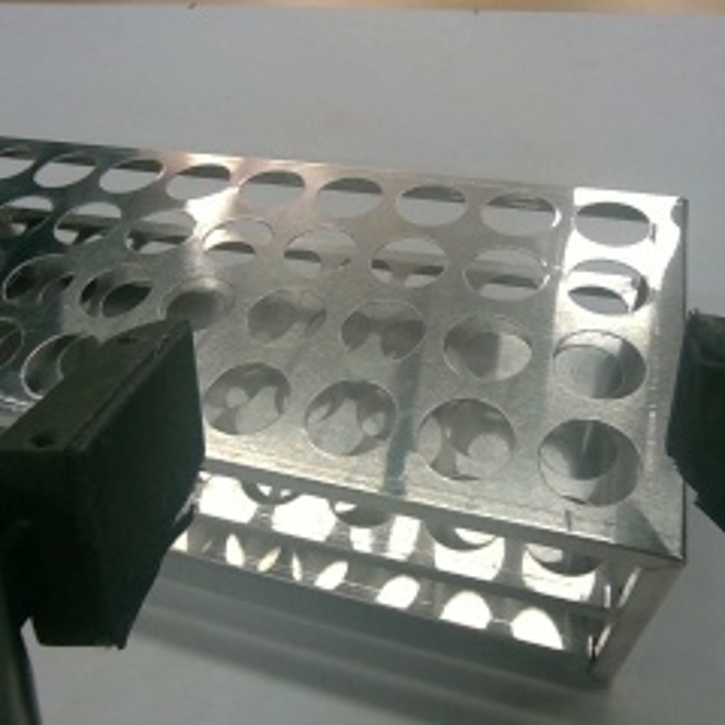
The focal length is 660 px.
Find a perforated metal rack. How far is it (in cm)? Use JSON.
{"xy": [436, 318], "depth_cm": 14.6}
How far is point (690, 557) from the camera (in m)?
0.185
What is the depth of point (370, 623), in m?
0.179
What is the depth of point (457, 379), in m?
0.135
